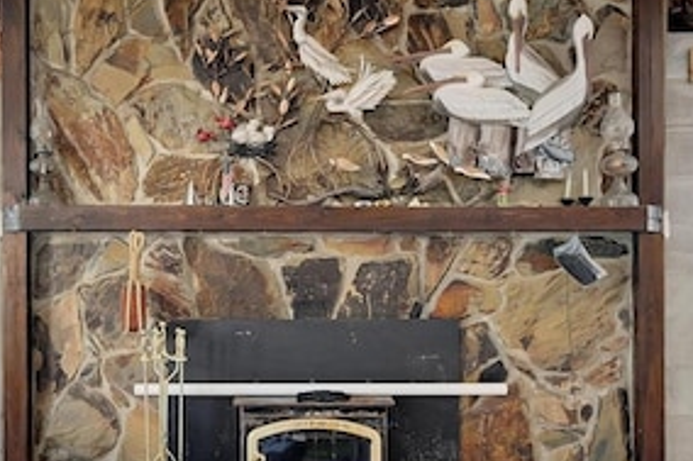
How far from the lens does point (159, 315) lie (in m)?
4.53

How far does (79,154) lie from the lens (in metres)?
4.56

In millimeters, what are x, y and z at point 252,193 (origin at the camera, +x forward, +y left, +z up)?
(4541, 462, 174)

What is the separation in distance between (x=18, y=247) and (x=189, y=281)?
2.75 ft

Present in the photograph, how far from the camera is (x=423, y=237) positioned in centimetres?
462

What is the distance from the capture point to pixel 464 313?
461 centimetres

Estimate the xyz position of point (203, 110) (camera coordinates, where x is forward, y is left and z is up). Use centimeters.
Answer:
(461, 71, 59)

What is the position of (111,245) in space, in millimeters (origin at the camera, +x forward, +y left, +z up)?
(4540, 1163, -74)

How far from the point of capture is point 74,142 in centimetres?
457

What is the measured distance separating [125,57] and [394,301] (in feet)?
5.88

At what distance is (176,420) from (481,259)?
169 cm

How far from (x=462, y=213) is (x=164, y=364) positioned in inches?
62.7

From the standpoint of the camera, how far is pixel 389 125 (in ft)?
15.2

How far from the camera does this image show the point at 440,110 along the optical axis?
4647mm

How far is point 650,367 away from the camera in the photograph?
455 centimetres

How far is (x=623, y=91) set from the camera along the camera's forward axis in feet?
15.5

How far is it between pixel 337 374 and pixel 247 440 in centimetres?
56

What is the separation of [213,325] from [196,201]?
613 mm
